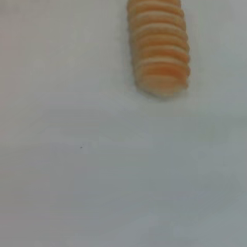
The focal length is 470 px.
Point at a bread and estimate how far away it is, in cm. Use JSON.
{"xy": [159, 40], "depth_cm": 49.2}
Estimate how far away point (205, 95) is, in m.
0.514
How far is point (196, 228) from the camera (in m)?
0.435
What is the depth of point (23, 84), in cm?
50.0
